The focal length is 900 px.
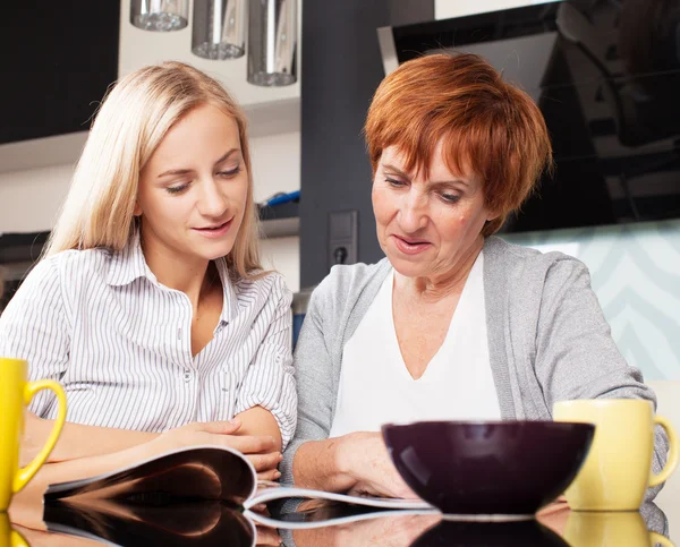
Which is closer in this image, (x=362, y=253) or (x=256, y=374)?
(x=256, y=374)

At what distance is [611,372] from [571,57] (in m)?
1.82

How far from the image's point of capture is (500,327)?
131 cm

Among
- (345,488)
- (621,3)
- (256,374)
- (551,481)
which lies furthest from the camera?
(621,3)

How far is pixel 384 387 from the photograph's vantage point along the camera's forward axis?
1.37 metres

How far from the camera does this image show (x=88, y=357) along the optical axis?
1.22 m

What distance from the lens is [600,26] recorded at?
8.67 feet

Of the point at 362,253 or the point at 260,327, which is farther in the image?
the point at 362,253

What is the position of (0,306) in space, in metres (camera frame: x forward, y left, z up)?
(3.25, 1.23, -0.12)

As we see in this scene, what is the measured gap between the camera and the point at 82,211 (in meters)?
1.34

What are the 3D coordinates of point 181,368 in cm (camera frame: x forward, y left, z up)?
(128, 22, -14)

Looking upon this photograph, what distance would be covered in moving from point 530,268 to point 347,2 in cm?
203

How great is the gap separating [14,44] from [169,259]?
2.97 metres

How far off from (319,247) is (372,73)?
62 centimetres

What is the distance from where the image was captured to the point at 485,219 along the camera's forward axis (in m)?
1.43

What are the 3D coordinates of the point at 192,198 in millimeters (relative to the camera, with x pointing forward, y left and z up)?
(1283, 212, 107)

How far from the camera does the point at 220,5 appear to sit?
106 inches

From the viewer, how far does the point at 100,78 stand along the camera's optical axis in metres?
3.78

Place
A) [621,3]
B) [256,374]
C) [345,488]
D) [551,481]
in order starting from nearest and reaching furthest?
[551,481], [345,488], [256,374], [621,3]

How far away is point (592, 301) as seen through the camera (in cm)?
125

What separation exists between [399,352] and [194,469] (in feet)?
1.97

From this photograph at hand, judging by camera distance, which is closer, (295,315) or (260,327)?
(260,327)

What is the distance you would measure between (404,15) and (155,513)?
251cm
